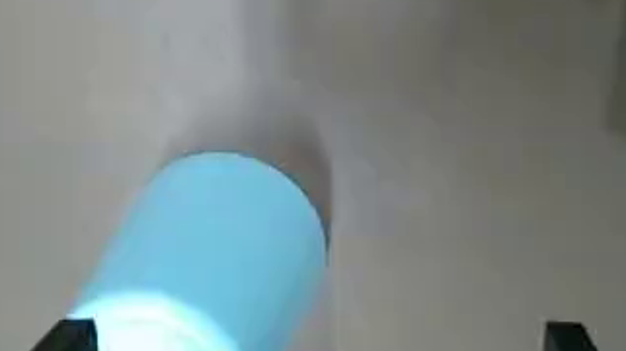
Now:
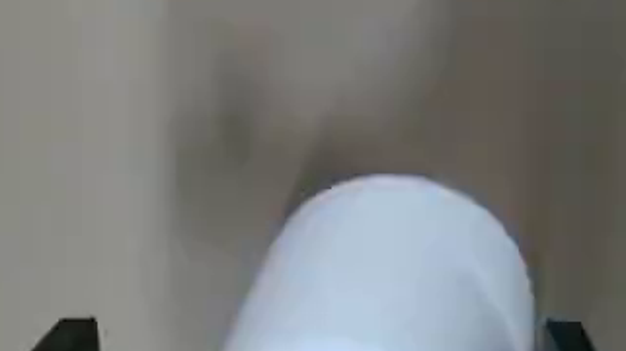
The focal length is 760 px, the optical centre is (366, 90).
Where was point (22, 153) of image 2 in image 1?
out of view
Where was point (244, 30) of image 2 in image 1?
out of view
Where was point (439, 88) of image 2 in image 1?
out of view
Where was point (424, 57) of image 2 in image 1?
out of view
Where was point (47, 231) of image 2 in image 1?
out of view
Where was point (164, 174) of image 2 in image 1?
out of view
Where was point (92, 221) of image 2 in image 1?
out of view
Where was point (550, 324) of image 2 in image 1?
on the gripper
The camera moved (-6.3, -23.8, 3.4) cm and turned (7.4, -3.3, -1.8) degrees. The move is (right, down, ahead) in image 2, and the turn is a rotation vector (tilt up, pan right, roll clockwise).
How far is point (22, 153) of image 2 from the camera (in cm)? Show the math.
Same point in image 1: out of view, so can't triangulate
Estimated depth: about 21.1 cm
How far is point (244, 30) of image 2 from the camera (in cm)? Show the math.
Same point in image 1: out of view, so can't triangulate
Estimated depth: about 19.7 cm
